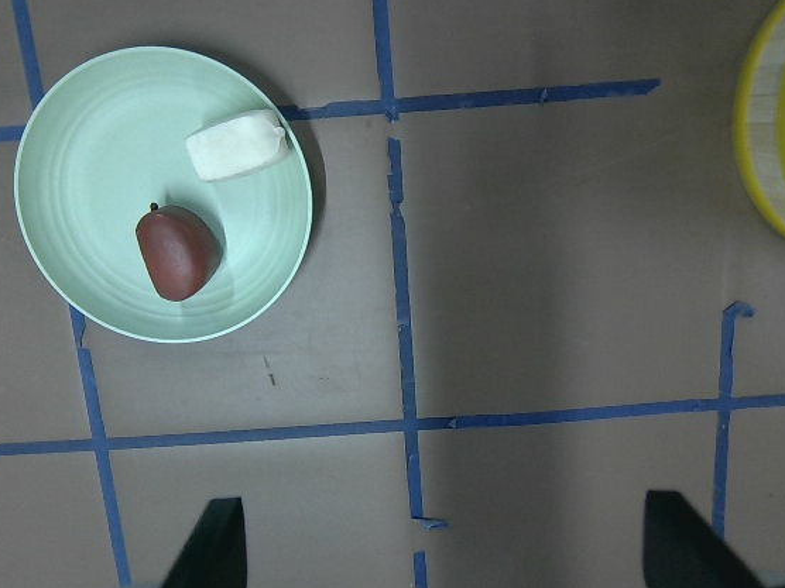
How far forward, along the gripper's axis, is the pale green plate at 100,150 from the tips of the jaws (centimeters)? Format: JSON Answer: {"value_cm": 30}
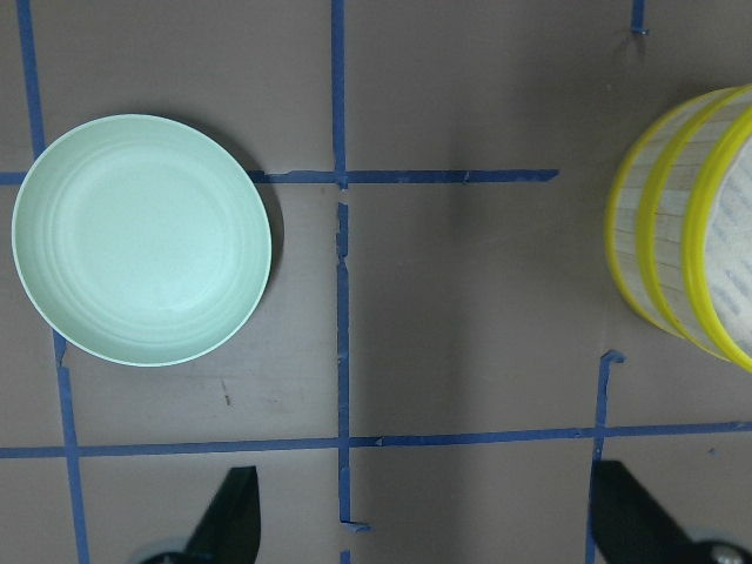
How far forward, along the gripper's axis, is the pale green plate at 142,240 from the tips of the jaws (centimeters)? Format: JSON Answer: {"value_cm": 30}
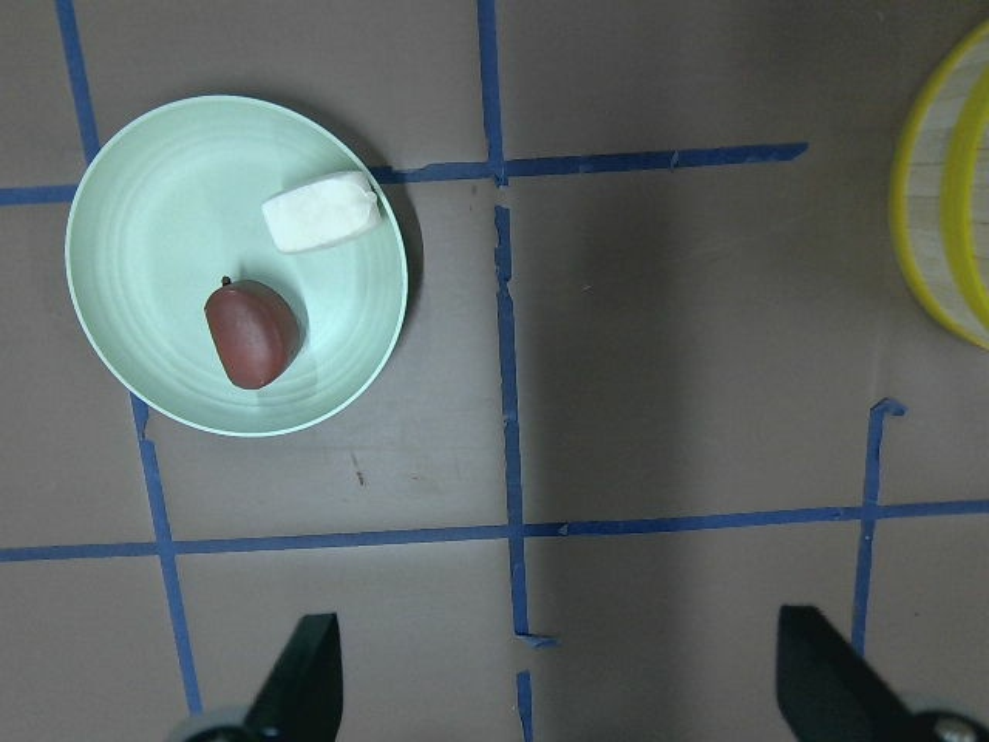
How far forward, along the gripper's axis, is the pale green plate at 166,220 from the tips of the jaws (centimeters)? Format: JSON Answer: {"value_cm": 29}
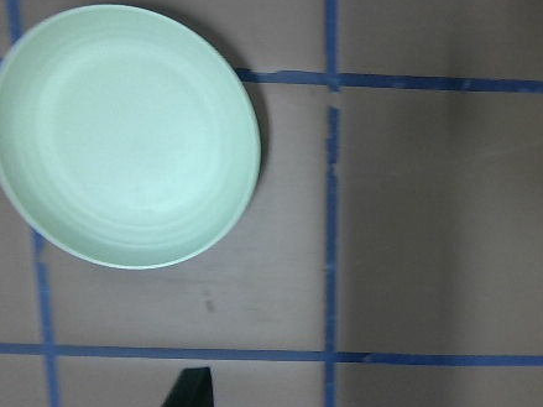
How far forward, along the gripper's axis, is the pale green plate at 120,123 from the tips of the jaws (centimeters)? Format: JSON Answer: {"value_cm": 30}
